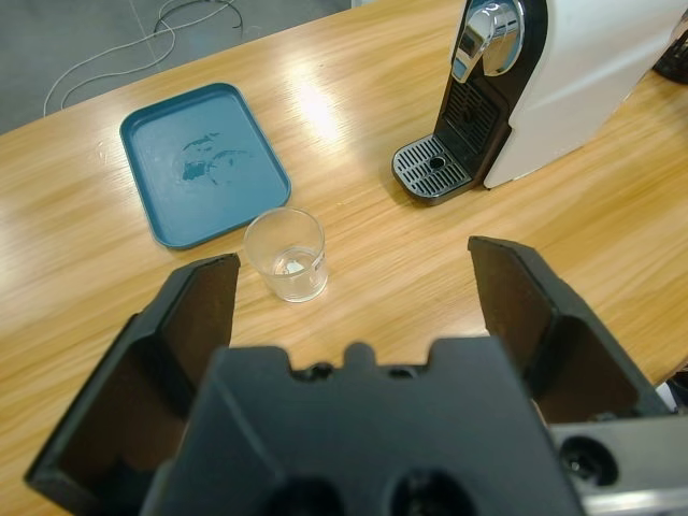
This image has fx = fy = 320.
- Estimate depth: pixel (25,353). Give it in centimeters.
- 33.1 cm
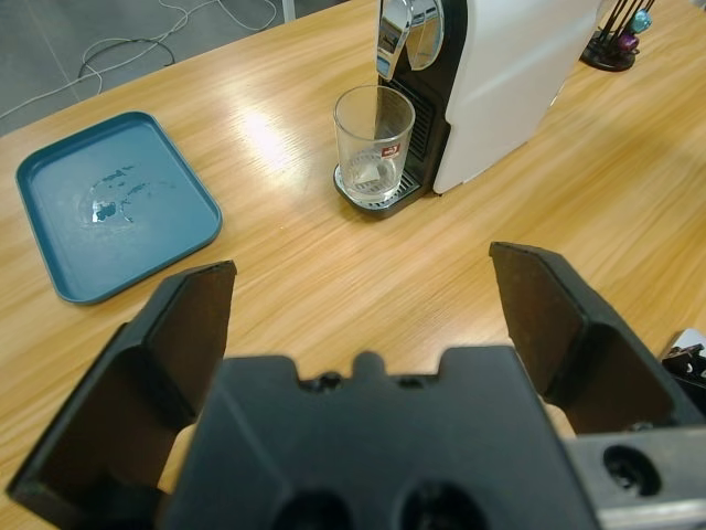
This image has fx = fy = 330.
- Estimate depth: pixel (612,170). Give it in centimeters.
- 41.9 cm
